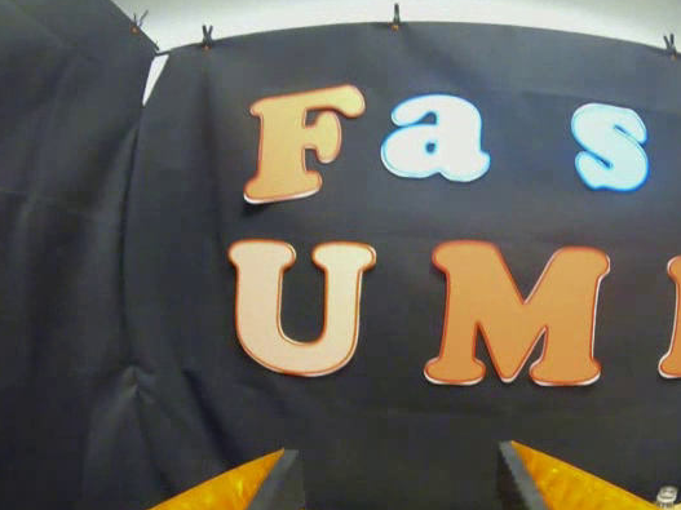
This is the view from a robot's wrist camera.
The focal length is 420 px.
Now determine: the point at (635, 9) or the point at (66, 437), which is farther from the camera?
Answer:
The point at (635, 9)
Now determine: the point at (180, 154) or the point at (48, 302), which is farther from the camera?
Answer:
The point at (180, 154)
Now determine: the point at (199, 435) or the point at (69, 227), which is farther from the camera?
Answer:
The point at (199, 435)
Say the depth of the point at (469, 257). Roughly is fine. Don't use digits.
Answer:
Seventy-seven centimetres
